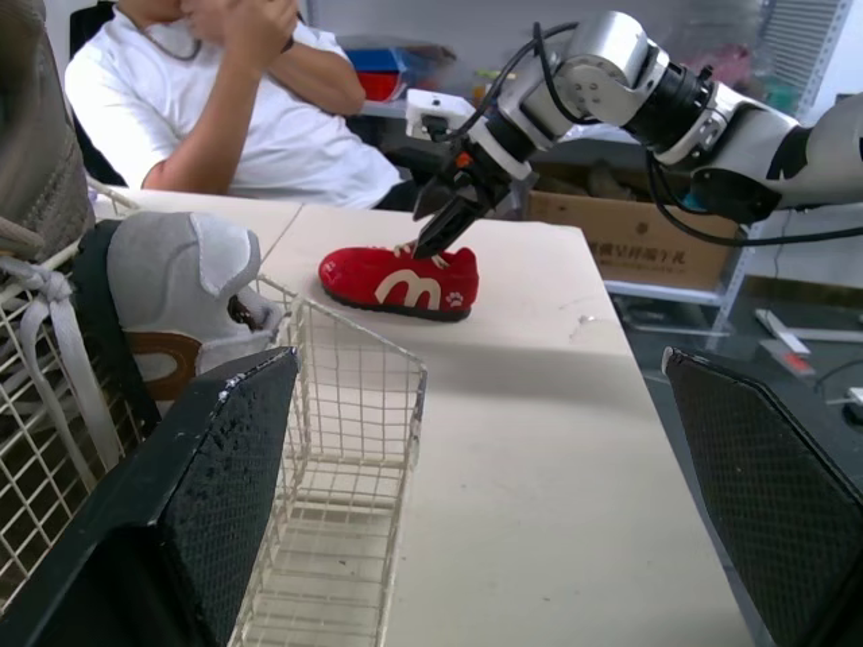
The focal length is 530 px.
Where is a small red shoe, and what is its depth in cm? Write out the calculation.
Location: (375, 279)
Endpoints: (319, 275), (478, 286)
Span in the image = √((478 − 319)² + (286 − 275)²) = 159 px
Physical span ≈ 14.5 cm
Distance from the camera = focal length × physical span / span in the image = 530 × 14.5 / 159 = 48.3 cm
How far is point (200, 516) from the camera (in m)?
0.062
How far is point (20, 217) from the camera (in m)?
0.172
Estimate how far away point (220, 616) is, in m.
0.066
